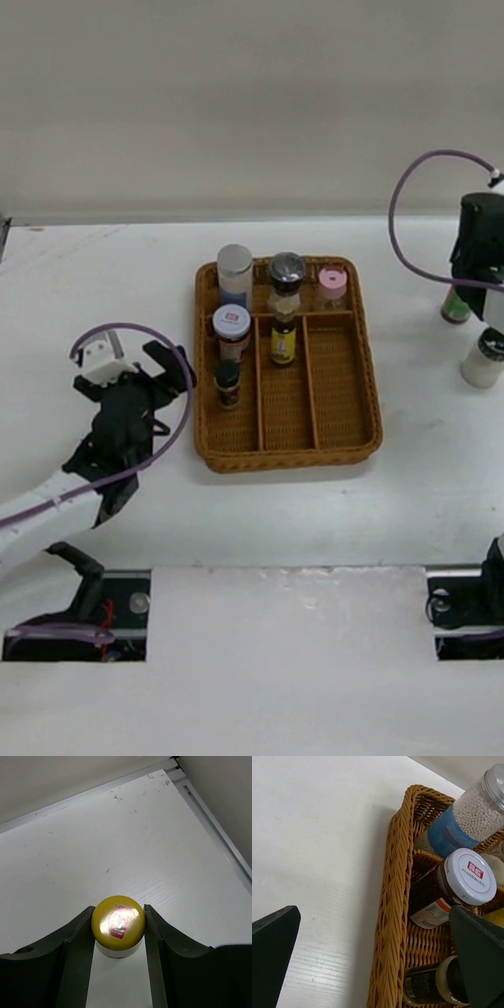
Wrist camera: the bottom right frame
The actual distance between the surface at (x=324, y=878) and the surface at (x=344, y=848) is close to 53 mm.
The depth of the surface at (x=437, y=851) is 333 mm.
Along the camera's viewing axis, the surface at (x=469, y=899) is 248 mm out.
Of the two, the surface at (x=481, y=930) and the surface at (x=344, y=848), the one nearest the camera is the surface at (x=481, y=930).
The surface at (x=469, y=899) and the surface at (x=481, y=930) sit about 155 mm from each other.
